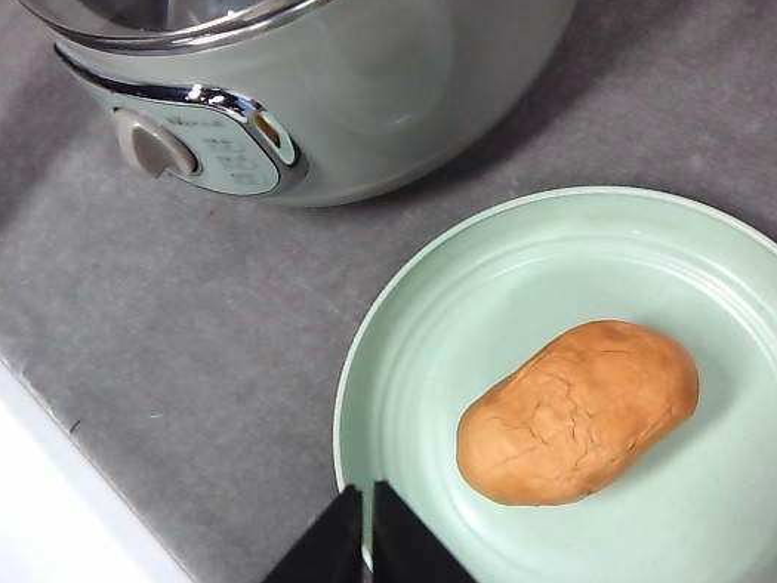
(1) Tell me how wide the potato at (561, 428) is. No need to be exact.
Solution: Roughly 5 cm.
